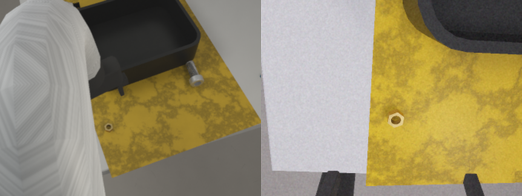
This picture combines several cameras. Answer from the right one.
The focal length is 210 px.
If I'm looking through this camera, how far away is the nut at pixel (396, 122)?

Roughly 225 mm.

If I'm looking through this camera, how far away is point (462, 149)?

Roughly 254 mm.

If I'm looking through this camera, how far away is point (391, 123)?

Roughly 220 mm.

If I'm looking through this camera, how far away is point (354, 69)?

Roughly 203 mm.

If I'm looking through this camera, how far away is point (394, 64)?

Roughly 204 mm.

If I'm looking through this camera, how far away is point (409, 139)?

Roughly 241 mm.

